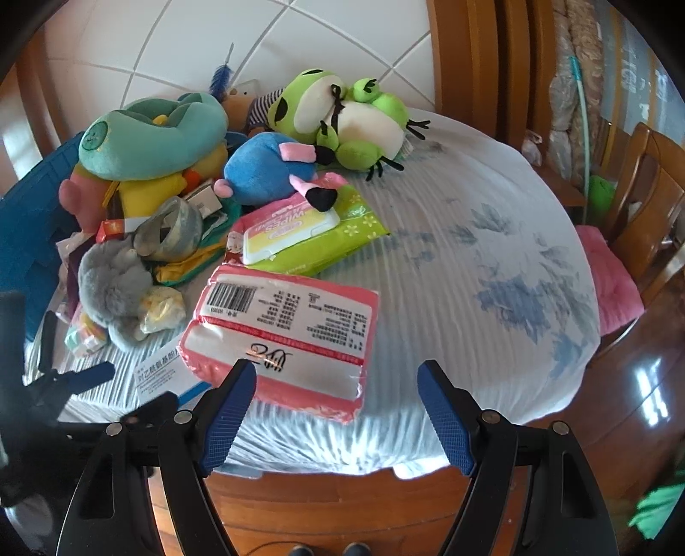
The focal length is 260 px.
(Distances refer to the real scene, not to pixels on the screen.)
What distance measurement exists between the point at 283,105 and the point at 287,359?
0.362 metres

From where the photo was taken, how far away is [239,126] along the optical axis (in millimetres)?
593

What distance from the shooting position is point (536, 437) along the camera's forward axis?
6.0 cm

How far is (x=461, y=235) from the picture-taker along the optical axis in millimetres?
262

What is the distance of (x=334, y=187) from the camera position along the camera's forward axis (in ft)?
0.801

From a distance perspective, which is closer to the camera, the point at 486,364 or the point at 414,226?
the point at 486,364

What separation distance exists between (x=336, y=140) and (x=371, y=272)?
210 mm

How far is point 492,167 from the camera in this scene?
0.348m

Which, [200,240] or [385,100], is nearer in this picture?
[200,240]

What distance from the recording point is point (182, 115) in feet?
0.878

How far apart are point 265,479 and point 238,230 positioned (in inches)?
33.81

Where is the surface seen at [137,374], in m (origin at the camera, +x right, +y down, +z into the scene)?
(-0.195, 0.079, 0.192)

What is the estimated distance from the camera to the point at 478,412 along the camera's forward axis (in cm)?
7.2

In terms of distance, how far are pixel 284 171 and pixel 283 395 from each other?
22.0cm

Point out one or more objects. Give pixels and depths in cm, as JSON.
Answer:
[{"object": "teal plush", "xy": [150, 141], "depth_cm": 24.0}, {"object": "blue plush", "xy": [269, 169], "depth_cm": 24.6}, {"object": "grey plush", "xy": [113, 278], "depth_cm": 20.9}, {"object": "green-and-pink wet wipes pack", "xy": [299, 231], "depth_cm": 22.7}, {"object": "striped tablecloth", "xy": [471, 265], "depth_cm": 23.3}, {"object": "pink tissue pack", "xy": [282, 334], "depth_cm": 14.0}]

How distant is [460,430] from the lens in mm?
67

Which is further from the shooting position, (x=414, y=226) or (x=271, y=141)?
(x=414, y=226)

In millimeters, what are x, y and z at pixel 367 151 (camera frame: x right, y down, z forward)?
(41, -197, 330)
